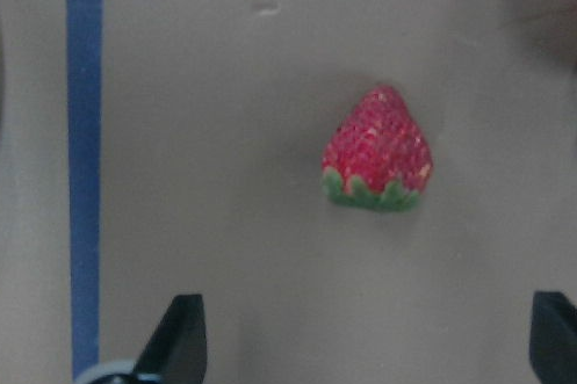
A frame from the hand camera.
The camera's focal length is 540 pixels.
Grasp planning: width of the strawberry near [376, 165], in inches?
The strawberry near [376, 165]: about 1.1 inches.
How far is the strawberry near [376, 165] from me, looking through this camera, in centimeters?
Depth: 14.9 centimeters.
